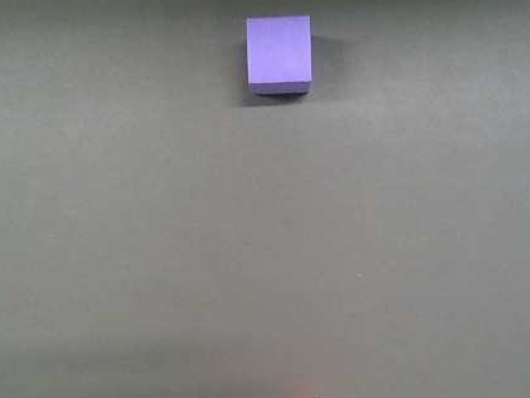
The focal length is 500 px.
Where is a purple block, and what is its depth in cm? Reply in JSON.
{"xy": [279, 44], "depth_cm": 47.4}
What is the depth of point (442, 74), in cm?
52.7
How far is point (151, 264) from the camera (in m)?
0.569
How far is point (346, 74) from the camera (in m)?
0.530
